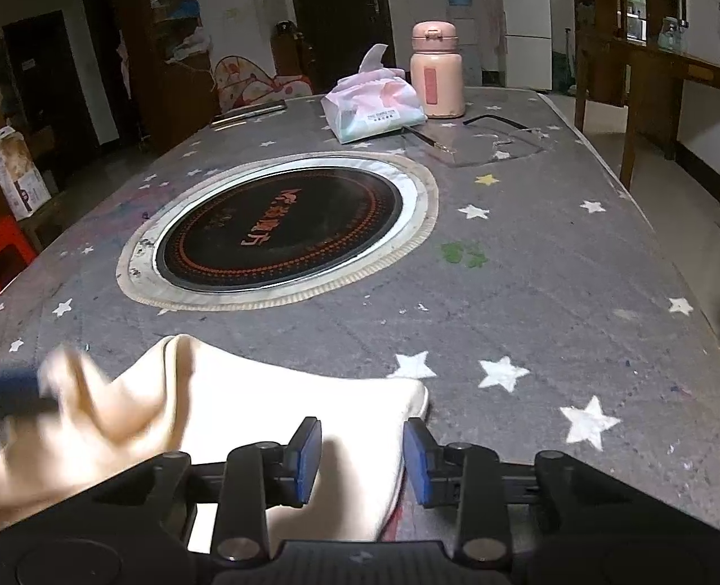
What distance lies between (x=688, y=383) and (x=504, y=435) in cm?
11.6

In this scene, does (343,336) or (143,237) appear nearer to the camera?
(343,336)

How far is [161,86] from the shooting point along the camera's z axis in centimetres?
299.5

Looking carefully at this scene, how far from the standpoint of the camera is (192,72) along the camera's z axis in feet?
10.758

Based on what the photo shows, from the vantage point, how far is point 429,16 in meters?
3.717

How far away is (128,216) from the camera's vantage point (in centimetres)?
45.6

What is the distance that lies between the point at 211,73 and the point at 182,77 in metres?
0.418

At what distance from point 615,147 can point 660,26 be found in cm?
105.1

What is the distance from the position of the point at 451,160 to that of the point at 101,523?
0.448 m

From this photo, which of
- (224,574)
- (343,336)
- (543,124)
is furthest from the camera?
(543,124)

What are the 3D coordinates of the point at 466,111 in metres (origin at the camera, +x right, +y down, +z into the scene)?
(0.165, -0.286, 0.601)

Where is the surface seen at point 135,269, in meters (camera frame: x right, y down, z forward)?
(-0.202, -0.023, 0.340)

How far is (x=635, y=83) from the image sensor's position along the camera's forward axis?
4.574 ft

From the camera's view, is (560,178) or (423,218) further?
(560,178)

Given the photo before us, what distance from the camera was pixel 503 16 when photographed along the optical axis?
3215 mm

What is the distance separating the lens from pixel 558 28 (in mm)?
3311

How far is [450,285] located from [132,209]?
41.8 centimetres

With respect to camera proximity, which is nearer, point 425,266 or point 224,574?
point 224,574

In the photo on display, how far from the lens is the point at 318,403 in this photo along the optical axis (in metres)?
0.175

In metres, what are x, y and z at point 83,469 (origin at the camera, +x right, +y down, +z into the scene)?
(-0.130, 0.079, 0.151)

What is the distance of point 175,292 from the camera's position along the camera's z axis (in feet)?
0.994

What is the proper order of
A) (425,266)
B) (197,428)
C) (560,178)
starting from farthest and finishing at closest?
1. (560,178)
2. (425,266)
3. (197,428)

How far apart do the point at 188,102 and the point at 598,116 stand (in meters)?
3.601
